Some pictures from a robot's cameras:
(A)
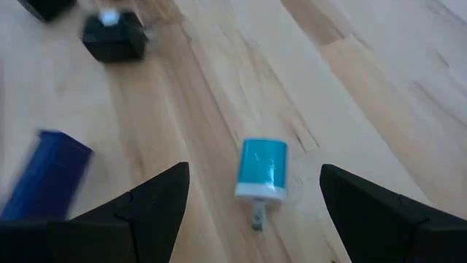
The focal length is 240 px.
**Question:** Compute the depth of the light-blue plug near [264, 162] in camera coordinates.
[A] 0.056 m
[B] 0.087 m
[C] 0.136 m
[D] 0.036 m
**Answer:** [C]

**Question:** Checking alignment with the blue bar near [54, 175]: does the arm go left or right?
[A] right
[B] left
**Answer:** [B]

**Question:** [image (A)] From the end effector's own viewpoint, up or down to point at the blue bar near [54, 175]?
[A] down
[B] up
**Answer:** [A]

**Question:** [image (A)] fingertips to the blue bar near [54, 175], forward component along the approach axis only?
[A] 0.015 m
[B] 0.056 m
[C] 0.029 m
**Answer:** [C]

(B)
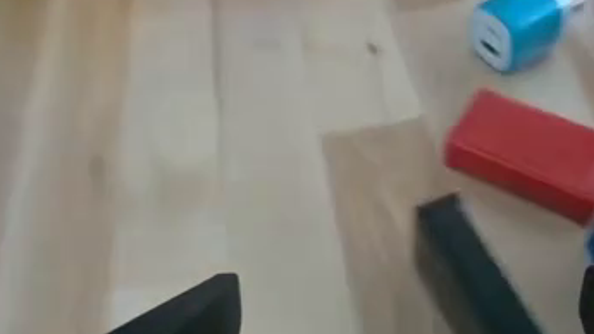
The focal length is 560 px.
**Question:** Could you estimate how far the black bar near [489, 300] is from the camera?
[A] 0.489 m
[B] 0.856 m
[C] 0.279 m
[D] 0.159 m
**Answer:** [D]

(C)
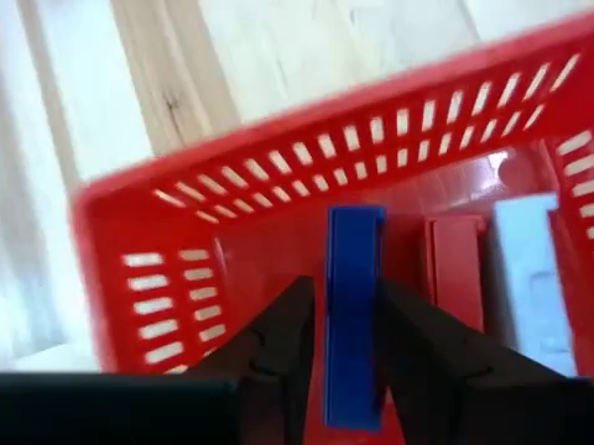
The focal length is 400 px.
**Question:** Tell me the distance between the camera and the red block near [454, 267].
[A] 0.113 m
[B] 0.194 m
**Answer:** [A]

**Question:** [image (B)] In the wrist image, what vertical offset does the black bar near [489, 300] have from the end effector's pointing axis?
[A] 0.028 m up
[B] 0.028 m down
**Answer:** [B]

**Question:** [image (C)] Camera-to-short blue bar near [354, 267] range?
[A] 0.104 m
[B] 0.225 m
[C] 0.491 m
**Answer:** [A]

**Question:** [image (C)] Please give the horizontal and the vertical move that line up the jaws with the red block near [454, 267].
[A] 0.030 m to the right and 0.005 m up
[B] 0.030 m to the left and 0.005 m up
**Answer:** [A]

